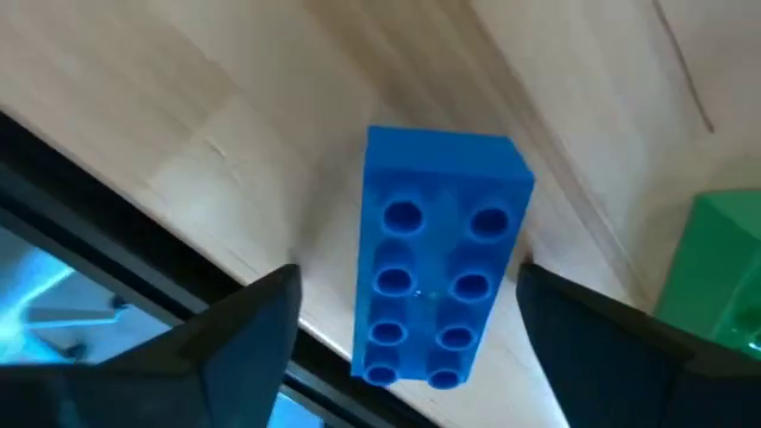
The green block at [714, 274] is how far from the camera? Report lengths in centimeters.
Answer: 9.3 centimeters
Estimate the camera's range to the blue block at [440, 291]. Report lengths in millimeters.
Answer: 88 millimeters
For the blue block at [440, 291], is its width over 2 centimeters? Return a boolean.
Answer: True
